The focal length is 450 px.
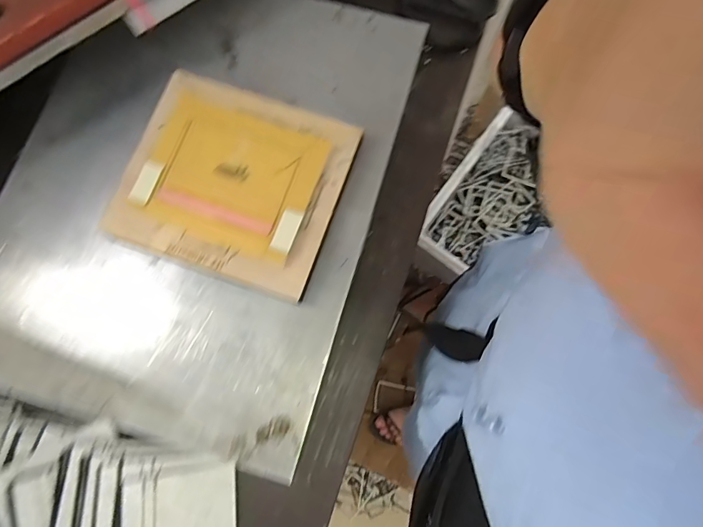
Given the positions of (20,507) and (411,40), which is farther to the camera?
(411,40)

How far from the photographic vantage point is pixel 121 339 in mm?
365

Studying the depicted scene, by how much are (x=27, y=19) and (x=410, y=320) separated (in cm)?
107.8

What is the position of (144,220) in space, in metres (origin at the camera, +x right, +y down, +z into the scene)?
(-0.168, -0.035, 0.361)

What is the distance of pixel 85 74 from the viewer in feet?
1.326

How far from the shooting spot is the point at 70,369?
1.184ft

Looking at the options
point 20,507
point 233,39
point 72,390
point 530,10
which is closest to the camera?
point 530,10

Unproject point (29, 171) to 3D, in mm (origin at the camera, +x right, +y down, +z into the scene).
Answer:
(-287, -82, 397)

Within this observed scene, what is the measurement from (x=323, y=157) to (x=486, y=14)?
0.241m

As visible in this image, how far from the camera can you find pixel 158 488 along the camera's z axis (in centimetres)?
34.2

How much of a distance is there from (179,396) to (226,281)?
0.097 meters

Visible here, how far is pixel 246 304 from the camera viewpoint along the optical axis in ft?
1.218

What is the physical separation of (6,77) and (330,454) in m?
0.392

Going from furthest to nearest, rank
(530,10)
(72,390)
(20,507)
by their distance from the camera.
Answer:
(72,390) > (20,507) > (530,10)

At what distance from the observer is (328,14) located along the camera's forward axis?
432 mm

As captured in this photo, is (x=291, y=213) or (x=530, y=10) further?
(x=291, y=213)

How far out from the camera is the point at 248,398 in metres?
0.356

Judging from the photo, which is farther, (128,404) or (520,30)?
(128,404)

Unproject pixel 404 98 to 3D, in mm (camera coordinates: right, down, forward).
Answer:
(50, -155, 419)

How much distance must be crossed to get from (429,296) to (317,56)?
3.041ft

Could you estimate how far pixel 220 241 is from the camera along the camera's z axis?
36.2cm

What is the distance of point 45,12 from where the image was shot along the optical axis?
0.332 m

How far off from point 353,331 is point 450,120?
231 mm
